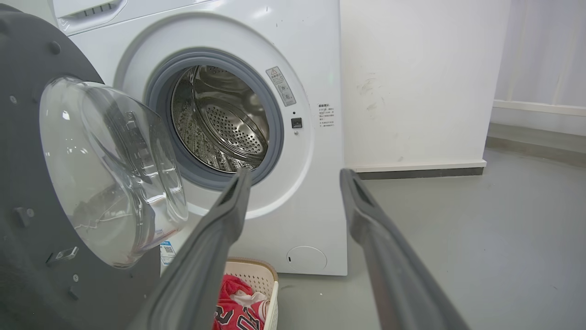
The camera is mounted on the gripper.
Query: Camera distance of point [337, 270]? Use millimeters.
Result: 640 millimeters
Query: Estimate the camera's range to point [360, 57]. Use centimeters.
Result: 91.6 centimeters
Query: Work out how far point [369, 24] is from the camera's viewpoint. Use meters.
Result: 0.860 meters
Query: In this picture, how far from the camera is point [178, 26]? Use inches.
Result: 17.2 inches
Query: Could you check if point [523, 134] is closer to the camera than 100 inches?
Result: yes
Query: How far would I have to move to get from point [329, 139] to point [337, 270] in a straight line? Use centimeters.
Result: 39.6 centimeters
